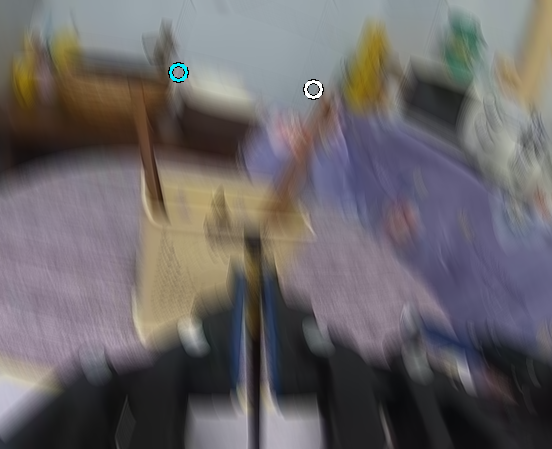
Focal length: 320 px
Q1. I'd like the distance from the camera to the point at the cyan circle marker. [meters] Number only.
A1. 1.084

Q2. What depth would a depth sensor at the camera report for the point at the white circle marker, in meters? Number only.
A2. 1.342

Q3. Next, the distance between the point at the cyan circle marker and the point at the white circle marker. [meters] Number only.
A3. 0.608

